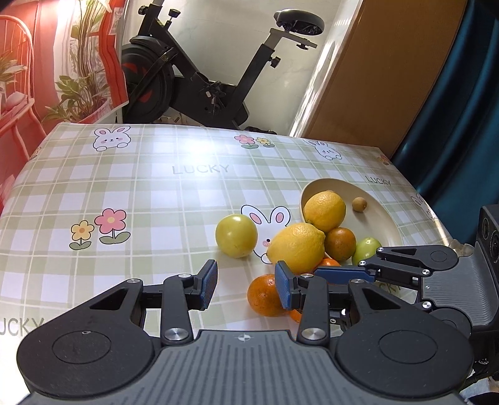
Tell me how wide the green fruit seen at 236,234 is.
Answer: 4.4 cm
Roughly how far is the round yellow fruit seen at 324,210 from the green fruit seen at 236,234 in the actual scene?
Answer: 11.9 cm
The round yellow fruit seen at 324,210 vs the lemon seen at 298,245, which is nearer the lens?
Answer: the lemon
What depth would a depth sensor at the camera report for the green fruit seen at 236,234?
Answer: 23.5 cm
